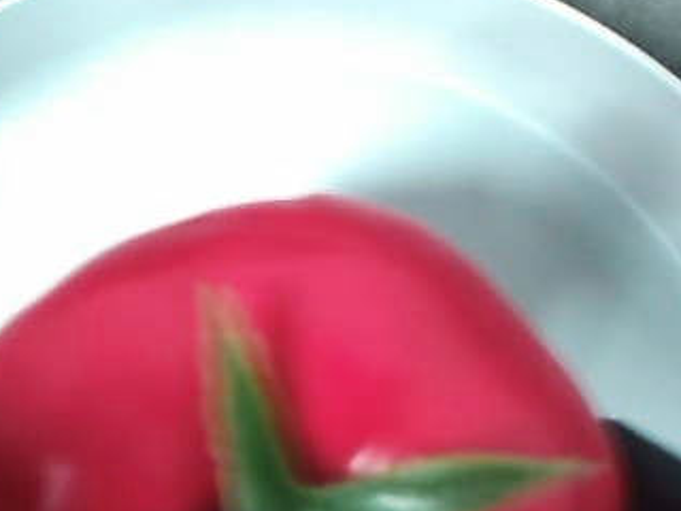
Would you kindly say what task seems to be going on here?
Probably picking up or placing a tomato.

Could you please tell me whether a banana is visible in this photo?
No, there isn't one.

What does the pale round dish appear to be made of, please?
It appears to be made of a smooth, shiny material, perhaps plastic or ceramic.

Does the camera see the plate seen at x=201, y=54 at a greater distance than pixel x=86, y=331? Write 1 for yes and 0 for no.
1

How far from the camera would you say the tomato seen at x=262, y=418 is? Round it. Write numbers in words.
Nine centimetres

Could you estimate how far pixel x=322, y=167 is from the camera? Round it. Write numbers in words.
Sixteen centimetres

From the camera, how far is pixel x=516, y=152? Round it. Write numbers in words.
Fifteen centimetres

